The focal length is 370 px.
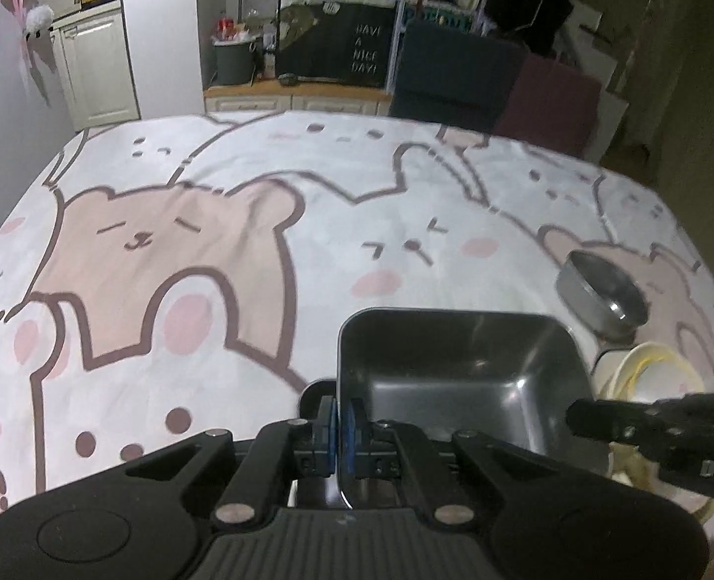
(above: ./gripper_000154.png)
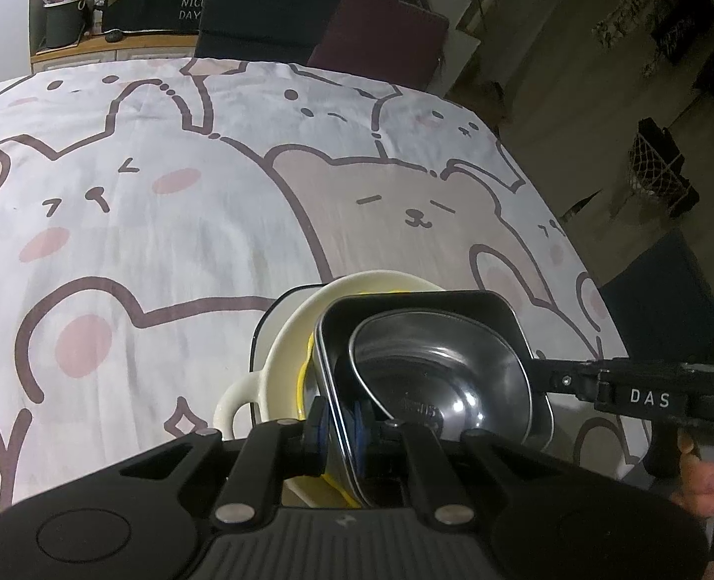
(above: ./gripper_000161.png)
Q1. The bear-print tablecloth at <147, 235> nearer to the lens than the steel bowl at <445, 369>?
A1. no

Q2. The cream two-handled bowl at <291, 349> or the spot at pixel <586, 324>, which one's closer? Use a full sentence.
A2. In the comparison between the spot at pixel <586, 324> and the cream two-handled bowl at <291, 349>, the closer to the camera is the cream two-handled bowl at <291, 349>.

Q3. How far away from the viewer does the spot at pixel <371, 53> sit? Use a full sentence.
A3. Seen from the camera, the spot at pixel <371, 53> lies at a depth of 175.8 cm.

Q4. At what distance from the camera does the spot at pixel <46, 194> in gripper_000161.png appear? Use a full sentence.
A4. The z-distance from the camera to the spot at pixel <46, 194> in gripper_000161.png is 24.9 cm.

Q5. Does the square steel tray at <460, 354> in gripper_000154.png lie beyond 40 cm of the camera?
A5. no

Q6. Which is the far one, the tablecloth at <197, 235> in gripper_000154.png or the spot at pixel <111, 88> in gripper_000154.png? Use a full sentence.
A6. Checking the tablecloth at <197, 235> in gripper_000154.png against the spot at pixel <111, 88> in gripper_000154.png, the farther from the camera turns out to be the spot at pixel <111, 88> in gripper_000154.png.

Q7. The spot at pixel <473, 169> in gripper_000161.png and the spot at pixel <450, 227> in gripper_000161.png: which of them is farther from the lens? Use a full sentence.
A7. Of the spot at pixel <473, 169> in gripper_000161.png and the spot at pixel <450, 227> in gripper_000161.png, the more distant from the viewpoint is the spot at pixel <473, 169> in gripper_000161.png.

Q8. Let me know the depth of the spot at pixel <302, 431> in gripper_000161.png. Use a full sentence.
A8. The image puts the spot at pixel <302, 431> in gripper_000161.png at a depth of 10.5 cm.

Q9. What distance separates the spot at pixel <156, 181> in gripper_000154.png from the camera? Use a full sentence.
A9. The image puts the spot at pixel <156, 181> in gripper_000154.png at a depth of 41.7 cm.

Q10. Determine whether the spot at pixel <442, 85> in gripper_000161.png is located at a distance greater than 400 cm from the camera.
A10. no

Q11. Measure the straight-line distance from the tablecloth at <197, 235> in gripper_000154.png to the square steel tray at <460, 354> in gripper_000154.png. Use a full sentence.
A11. The distance separating the tablecloth at <197, 235> in gripper_000154.png and the square steel tray at <460, 354> in gripper_000154.png is roughly 29.1 cm.

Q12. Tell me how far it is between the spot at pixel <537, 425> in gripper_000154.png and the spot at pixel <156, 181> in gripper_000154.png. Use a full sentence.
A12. The straight-line distance between the spot at pixel <537, 425> in gripper_000154.png and the spot at pixel <156, 181> in gripper_000154.png is 48.5 cm.

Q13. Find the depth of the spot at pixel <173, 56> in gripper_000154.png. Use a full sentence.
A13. The spot at pixel <173, 56> in gripper_000154.png lies at roughly 163.9 cm from the camera.

